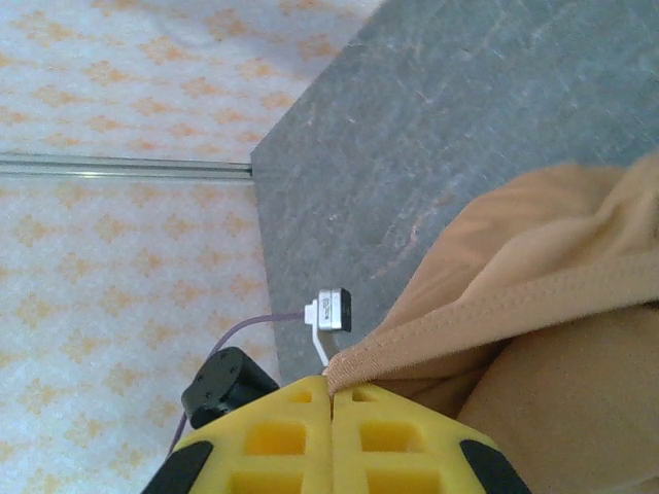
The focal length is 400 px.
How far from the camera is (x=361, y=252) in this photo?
1.777 feet

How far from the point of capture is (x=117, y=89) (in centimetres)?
57.1

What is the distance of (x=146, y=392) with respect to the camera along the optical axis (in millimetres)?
743

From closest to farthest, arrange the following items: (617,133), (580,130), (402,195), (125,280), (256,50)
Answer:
(617,133), (580,130), (402,195), (256,50), (125,280)

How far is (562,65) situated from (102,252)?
77.6 centimetres

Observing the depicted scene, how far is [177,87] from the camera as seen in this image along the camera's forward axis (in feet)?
1.937

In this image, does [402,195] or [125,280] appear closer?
[402,195]

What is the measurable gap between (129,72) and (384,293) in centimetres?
45.1

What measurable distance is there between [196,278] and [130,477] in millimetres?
371

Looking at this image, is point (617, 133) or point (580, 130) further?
point (580, 130)

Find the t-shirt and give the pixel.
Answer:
(535, 310)

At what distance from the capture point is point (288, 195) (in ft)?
2.364

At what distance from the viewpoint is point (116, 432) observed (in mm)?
706

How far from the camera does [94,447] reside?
68.5 cm

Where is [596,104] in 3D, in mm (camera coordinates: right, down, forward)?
(189, -100, 286)

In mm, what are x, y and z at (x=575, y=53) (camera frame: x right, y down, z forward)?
(180, -142, 297)

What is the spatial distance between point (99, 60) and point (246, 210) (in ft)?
1.495

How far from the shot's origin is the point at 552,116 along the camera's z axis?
12.36 inches
